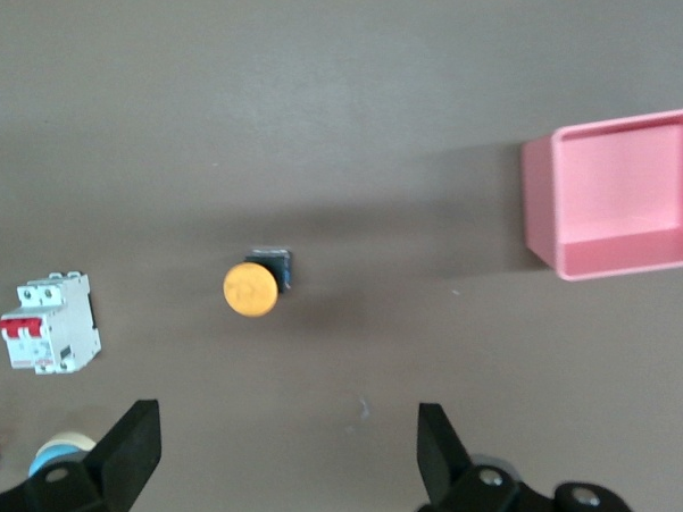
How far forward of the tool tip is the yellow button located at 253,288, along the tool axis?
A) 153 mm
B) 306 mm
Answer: A) 153 mm
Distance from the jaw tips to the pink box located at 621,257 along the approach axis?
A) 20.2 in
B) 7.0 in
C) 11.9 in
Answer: B) 7.0 in
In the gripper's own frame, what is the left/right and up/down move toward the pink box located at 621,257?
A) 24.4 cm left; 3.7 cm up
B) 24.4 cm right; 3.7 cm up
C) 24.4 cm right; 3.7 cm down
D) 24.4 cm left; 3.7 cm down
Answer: B) 24.4 cm right; 3.7 cm up
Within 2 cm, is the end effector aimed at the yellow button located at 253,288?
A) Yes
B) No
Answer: B) No
